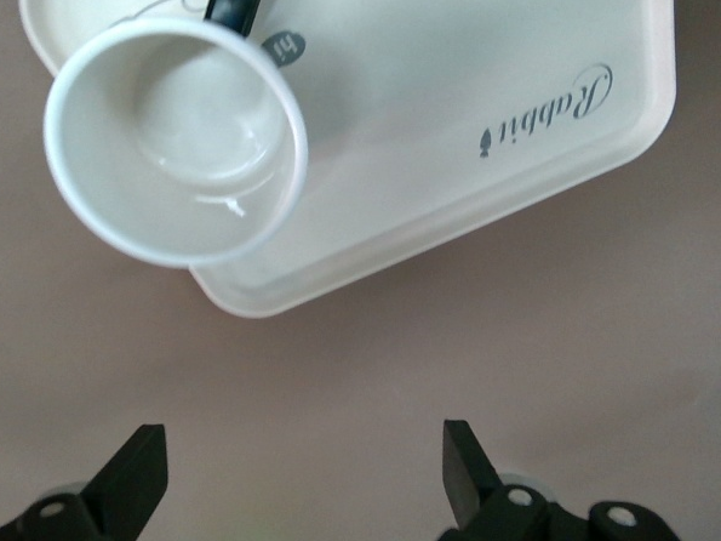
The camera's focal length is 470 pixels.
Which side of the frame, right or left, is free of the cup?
right
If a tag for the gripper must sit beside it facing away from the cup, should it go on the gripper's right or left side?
right
